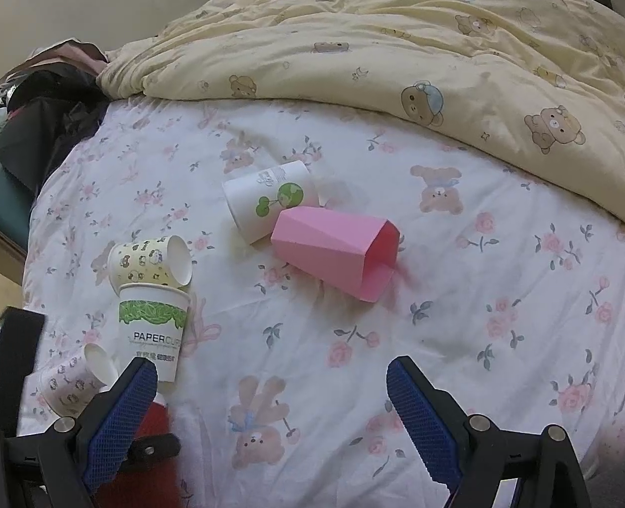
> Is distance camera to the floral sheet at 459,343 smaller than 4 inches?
No.
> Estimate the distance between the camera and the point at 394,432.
Roughly 7.3 inches.
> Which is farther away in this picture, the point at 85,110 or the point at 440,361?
The point at 85,110.
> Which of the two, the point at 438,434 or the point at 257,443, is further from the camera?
The point at 257,443.
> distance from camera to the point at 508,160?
Roughly 10.4 inches.
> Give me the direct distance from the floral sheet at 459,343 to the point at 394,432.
Roughly 3.2 inches.
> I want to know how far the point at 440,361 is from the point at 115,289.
Roughly 11.9 inches.
